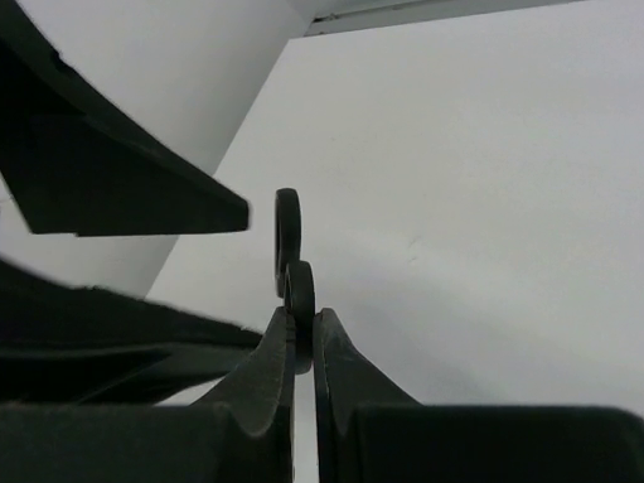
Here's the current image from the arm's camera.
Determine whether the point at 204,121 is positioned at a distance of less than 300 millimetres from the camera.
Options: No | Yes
No

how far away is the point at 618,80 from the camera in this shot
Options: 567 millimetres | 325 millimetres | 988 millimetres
325 millimetres

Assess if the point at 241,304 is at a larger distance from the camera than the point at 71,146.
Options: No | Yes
Yes

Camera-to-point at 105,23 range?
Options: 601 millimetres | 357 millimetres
601 millimetres

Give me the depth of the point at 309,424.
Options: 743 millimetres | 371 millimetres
371 millimetres

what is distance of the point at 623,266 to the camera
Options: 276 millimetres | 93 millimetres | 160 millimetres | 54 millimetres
276 millimetres

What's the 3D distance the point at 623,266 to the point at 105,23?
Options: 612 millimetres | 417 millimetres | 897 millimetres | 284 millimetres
612 millimetres

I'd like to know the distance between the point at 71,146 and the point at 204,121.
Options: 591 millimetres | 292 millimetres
591 millimetres

